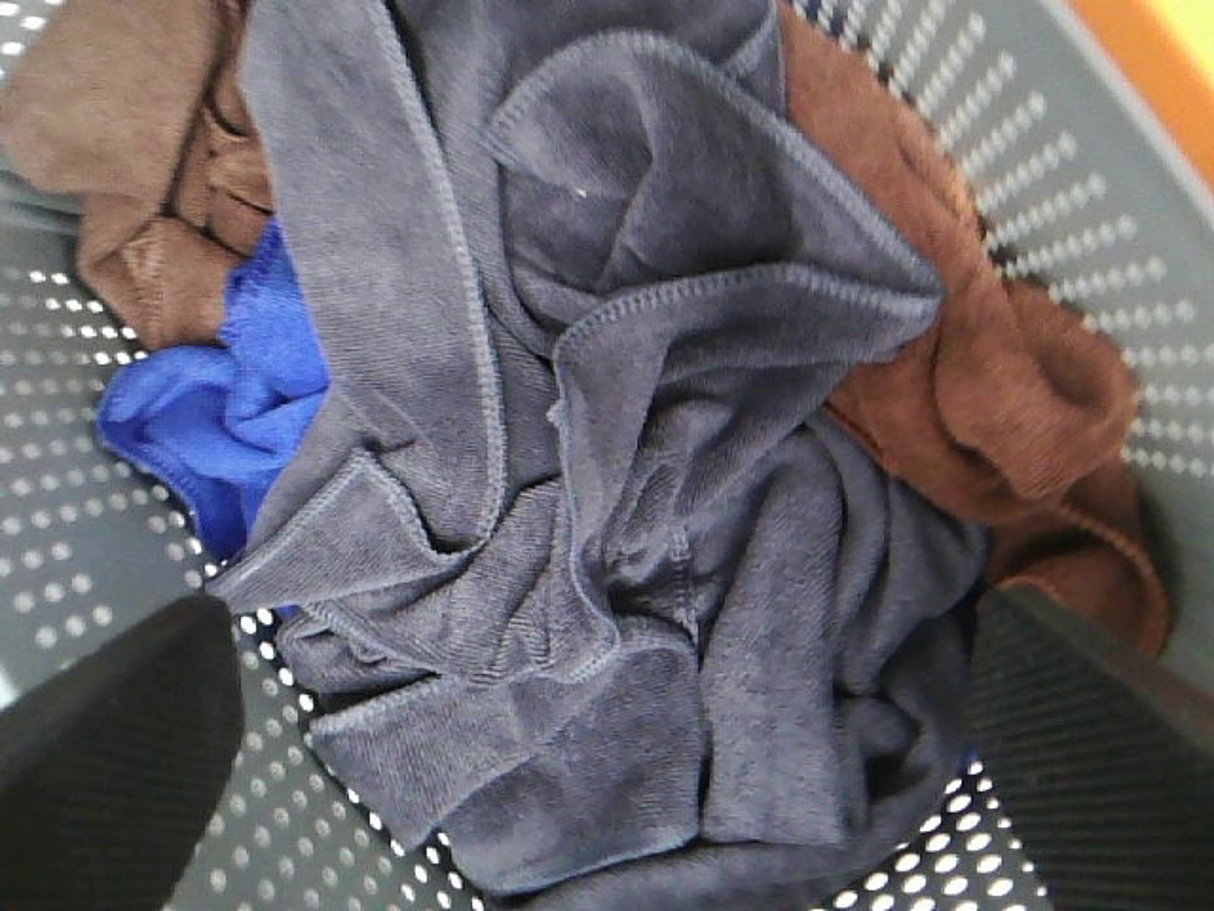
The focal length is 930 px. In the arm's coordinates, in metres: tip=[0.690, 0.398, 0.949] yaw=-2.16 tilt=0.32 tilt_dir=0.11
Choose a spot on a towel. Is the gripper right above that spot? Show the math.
Towel: at (626, 515)
Where the gripper would land: (709, 455)
Gap right in the image ≈ -0.024 m
Gap up in the image ≈ -0.017 m
Image right, in the arm's axes = (cos(yaw), sin(yaw)) = (cos(-2.16), sin(-2.16)) = (-0.556, -0.831)
Image up, in the arm's axes = (-sin(yaw), cos(yaw)) = (0.831, -0.556)
Move = gap right · image right + gap up · image up = -0.024 · (-0.556, -0.831) + (-0.017) · (0.831, -0.556) = (-0.001, 0.029) m
Target = tip + move = (0.690, 0.398) + (-0.001, 0.029) = (0.689, 0.427) m
Length of the move = √((-0.001)² + 0.029²) = 0.029 m
Lined up (within 0.02 m)? 0.029 ≥ 0.02, so no
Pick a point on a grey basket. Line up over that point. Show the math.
Grey basket: at (57, 534)
Where the gripper would land: (709, 455)
Gap right in the image ≈ -0.169 m
Gap up in the image ≈ -0.019 m
Image right, in the arm's axes = (cos(yaw), sin(yaw)) = (cos(-2.16), sin(-2.16)) = (-0.556, -0.831)
Image up, in the arm's axes = (-sin(yaw), cos(yaw)) = (0.831, -0.556)
Move = gap right · image right + gap up · image up = -0.169 · (-0.556, -0.831) + (-0.019) · (0.831, -0.556) = (0.078, 0.151) m
Target = tip + move = (0.690, 0.398) + (0.078, 0.151) = (0.768, 0.549) m
Length of the move = √(0.078² + 0.151²) = 0.170 m
Lined up before the move (within 0.02 m)? 0.170 ≥ 0.02, so no
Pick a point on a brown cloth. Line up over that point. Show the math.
Brown cloth: at (949, 359)
Where the gripper would land: (709, 455)
Gap right in the image ≈ 0.063 m
Gap up in the image ≈ 0.033 m
Image right, in the arm's axes = (cos(yaw), sin(yaw)) = (cos(-2.16), sin(-2.16)) = (-0.556, -0.831)
Image up, in the arm's axes = (-sin(yaw), cos(yaw)) = (0.831, -0.556)
Move = gap right · image right + gap up · image up = 0.063 · (-0.556, -0.831) + 0.033 · (0.831, -0.556) = (-0.008, -0.071) m
Target = tip + move = (0.690, 0.398) + (-0.008, -0.071) = (0.682, 0.327) m
Length of the move = √((-0.008)² + (-0.071)²) = 0.071 m
Lined up before the move (within 0.02 m)? 0.071 ≥ 0.02, so no
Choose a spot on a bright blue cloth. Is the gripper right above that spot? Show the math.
Bright blue cloth: at (211, 416)
Where the gripper would land: (709, 455)
Gap right in the image ≈ -0.155 m
Gap up in the image ≈ 0.008 m
Image right, in the arm's axes = (cos(yaw), sin(yaw)) = (cos(-2.16), sin(-2.16)) = (-0.556, -0.831)
Image up, in the arm's axes = (-sin(yaw), cos(yaw)) = (0.831, -0.556)
Move = gap right · image right + gap up · image up = -0.155 · (-0.556, -0.831) + 0.008 · (0.831, -0.556) = (0.093, 0.124) m
Target = tip + move = (0.690, 0.398) + (0.093, 0.124) = (0.783, 0.522) m
Length of the move = √(0.093² + 0.124²) = 0.155 m
Lined up (within 0.02 m)? 0.155 ≥ 0.02, so no
